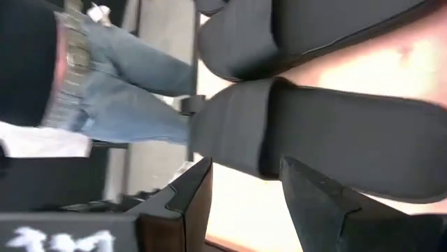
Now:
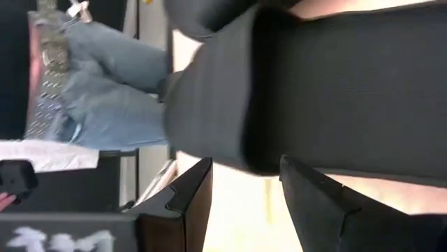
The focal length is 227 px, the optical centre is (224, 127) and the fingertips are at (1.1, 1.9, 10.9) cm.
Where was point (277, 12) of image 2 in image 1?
[286, 84]
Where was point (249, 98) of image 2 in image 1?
[265, 130]
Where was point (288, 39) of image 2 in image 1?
[289, 96]
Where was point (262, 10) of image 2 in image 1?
[276, 81]
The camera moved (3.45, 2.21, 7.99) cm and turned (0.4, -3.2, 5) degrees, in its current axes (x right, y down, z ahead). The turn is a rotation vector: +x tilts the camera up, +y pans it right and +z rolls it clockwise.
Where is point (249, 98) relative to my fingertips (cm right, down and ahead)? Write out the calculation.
Match in image 1: (265, 130)
Lens distortion: small
Without the rotation = (265, 130) rotated by (-0.4, 3.2, -5) degrees = (278, 127)
Shift in x = 278 - 249 = 29 px
Pixels from centre = 278 - 224 = 54 px
Depth = (focal length × move right - pixels from centre × move ahead) / shift = (227 × 3.45 - 54 × 7.99) / 29 = (783.15 - 431.46) / 29 = 351.69 / 29 = 12.1 cm
Right of the camera = (x - centre x) × depth / focal length = (249 - 224) × 12.1 / 227 = 1.3 cm
Down from the camera = (y - centre y) × depth / focal length = (98 - 127) × 12.1 / 227 = -1.5 cm
Offset = (right, down, depth) - fingertips = (1.3, -1.5, 12.1) - (1.1, 1.9, 10.9) = (0.2, -3.4, 1.2) cm
Would the fingertips close on that exact spot? no
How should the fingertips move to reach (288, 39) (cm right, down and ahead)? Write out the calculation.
Match in image 1: (289, 96)
Lens distortion: small
Without the rotation = (289, 96) rotated by (-0.4, 3.2, -5) degrees = (300, 91)
Shift in y = 91 - 39 = 52 px
Pixels from centre = 91 - 127 = -36 px
Depth = (focal length × move down - pixels from centre × move ahead) / shift = (227 × 2.21 - (-36) × 7.99) / 52 = (501.67 - (-287.64)) / 52 = 789.31 / 52 = 15.2 cm
Right of the camera = (x - centre x) × depth / focal length = (288 - 224) × 15.2 / 227 = 4.3 cm
Down from the camera = (y - centre y) × depth / focal length = (39 - 127) × 15.2 / 227 = -5.9 cm
Offset = (right, down, depth) - fingertips = (4.3, -5.9, 15.2) - (1.1, 1.9, 10.9) = (3.2, -7.8, 4.3) cm
Would the fingertips close on that exact spot? no
